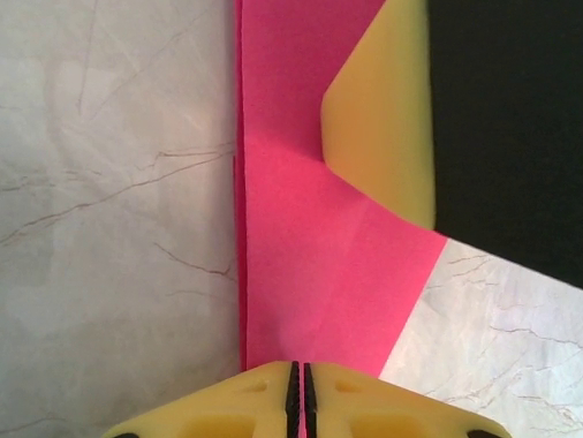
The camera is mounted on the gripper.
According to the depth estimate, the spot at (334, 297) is 109 millimeters from the camera.
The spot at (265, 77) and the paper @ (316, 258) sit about 42 millimeters from each other.
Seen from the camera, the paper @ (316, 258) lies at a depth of 106 millimeters.
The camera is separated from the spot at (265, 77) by 99 millimeters.
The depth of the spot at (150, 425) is 66 millimeters.
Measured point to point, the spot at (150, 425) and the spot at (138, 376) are 20 millimeters apart.
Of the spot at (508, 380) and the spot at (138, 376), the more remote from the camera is the spot at (508, 380).
